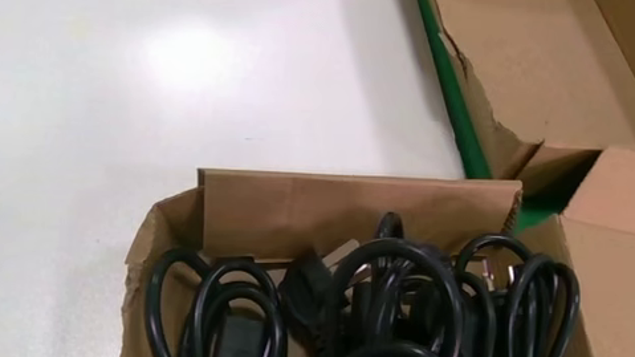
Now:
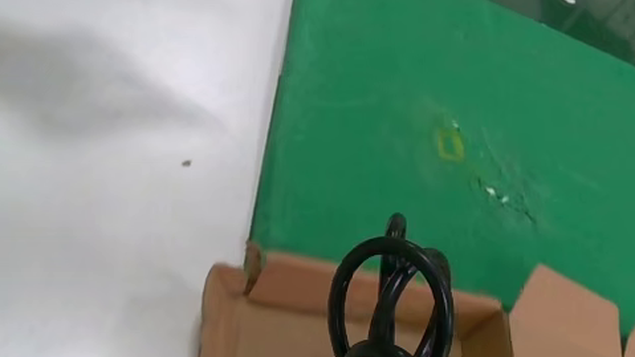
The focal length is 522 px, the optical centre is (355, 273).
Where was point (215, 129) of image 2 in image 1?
out of view
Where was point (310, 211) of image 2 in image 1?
out of view
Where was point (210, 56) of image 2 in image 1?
out of view
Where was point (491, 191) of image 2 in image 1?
out of view
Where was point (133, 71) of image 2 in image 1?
out of view
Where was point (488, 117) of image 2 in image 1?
out of view
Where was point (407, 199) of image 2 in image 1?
out of view
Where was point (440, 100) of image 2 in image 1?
out of view
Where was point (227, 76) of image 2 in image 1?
out of view
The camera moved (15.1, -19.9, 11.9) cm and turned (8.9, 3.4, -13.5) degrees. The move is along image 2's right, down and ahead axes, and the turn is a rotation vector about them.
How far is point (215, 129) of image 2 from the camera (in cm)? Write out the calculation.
Same point in image 1: out of view, so can't triangulate
Depth by eye ≈ 42.0 cm
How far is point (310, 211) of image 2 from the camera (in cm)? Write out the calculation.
Same point in image 1: out of view, so can't triangulate
Depth by eye ≈ 41.3 cm
